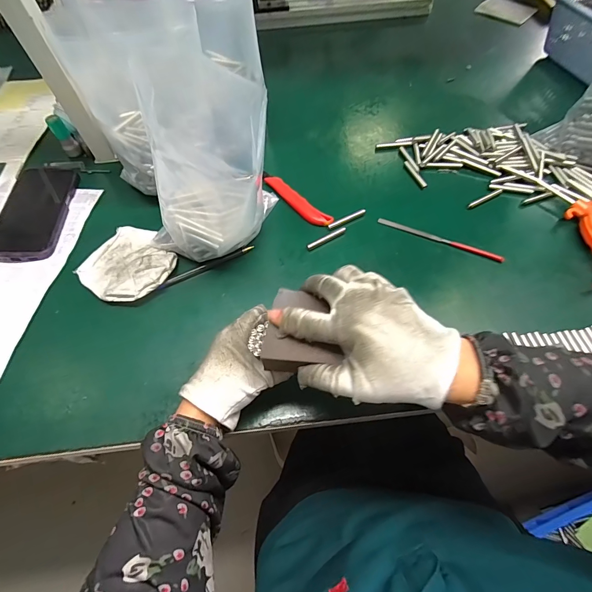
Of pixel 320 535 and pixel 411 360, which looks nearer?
pixel 411 360

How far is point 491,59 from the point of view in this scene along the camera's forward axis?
2.363 ft

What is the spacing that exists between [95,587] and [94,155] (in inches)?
21.83

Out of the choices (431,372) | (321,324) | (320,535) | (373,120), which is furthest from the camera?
(373,120)

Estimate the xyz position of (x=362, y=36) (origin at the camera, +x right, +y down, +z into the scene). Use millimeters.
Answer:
(163, -639, 826)

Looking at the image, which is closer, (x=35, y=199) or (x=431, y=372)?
(x=431, y=372)

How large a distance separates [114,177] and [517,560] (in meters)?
0.636

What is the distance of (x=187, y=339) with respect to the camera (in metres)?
0.386

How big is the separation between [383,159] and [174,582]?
21.71 inches

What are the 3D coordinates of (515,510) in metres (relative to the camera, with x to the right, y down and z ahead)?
(0.545, 0.534, 0.834)

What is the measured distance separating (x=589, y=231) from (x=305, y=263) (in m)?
0.354

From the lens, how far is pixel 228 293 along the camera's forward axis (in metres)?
0.408

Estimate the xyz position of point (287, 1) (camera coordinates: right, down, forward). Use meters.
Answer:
(-0.018, -0.651, 0.742)

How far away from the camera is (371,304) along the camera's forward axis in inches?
9.78

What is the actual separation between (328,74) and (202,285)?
544mm

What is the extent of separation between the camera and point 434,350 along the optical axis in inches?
9.11

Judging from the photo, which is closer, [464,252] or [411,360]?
[411,360]

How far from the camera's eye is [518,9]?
0.764 m

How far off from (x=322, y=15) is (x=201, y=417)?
0.919 metres

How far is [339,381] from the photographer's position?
9.69 inches

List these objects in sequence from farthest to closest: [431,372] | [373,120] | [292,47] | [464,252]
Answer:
[292,47]
[373,120]
[464,252]
[431,372]

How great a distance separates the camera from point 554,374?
224mm

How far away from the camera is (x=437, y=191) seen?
18.82 inches
